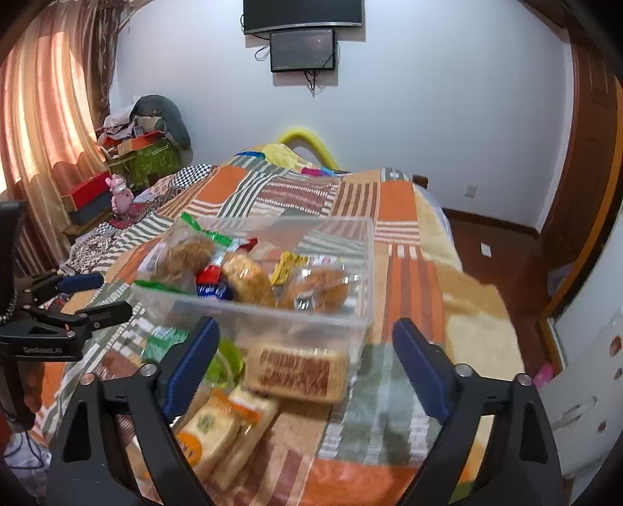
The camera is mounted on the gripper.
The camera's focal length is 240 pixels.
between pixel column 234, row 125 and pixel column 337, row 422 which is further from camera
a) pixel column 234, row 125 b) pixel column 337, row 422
a
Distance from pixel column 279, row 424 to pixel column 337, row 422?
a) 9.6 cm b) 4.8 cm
b
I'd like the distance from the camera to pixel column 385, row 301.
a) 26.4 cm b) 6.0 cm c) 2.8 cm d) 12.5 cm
a
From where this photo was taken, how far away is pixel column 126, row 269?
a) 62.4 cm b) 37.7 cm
b
